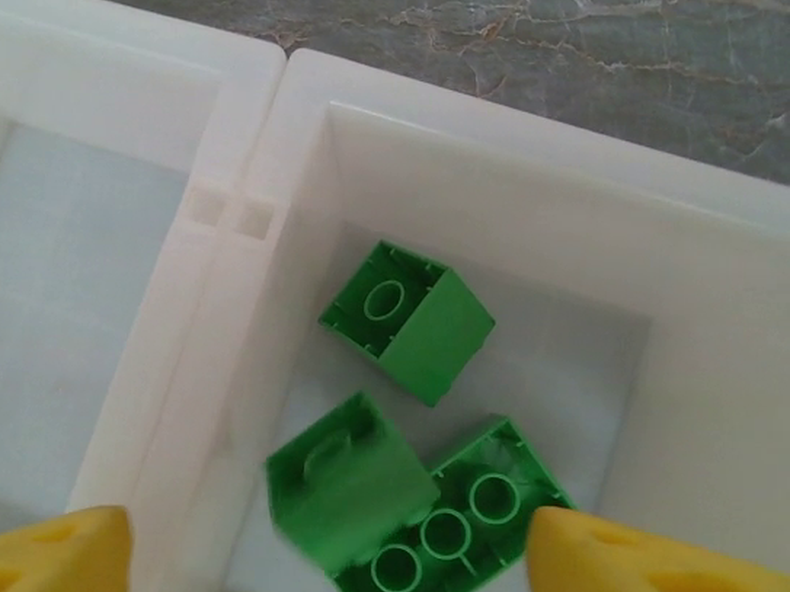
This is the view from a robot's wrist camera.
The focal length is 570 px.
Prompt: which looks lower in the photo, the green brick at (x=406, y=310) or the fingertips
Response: the fingertips

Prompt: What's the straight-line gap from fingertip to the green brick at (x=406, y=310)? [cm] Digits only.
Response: 7

